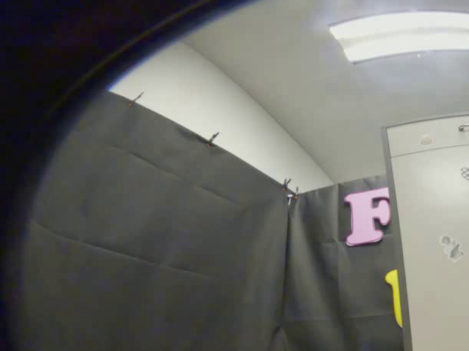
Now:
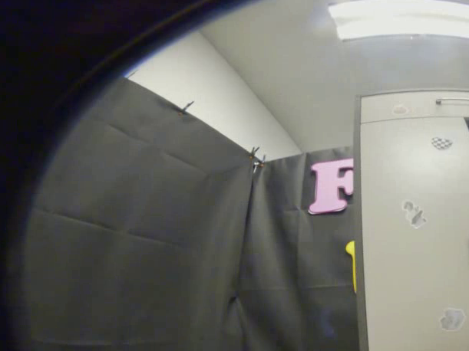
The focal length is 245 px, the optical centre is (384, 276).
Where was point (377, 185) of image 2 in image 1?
[413, 219]
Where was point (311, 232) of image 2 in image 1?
[350, 263]
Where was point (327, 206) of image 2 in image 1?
[364, 237]
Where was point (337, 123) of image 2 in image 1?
[365, 153]
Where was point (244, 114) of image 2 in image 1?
[271, 146]
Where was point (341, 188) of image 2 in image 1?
[376, 219]
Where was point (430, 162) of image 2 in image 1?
[461, 193]
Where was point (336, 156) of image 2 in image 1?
[368, 186]
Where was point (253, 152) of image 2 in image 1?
[286, 184]
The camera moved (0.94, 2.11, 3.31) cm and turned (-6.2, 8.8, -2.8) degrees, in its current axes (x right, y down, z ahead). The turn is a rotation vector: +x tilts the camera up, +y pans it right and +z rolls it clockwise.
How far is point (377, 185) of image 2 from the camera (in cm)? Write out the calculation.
Same point in image 1: (413, 219)
Lens distortion: too large to triangulate
Depth ≈ 49.5 cm
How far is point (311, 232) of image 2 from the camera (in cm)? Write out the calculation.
Same point in image 1: (350, 263)
Lens distortion: too large to triangulate
Depth ≈ 107.8 cm
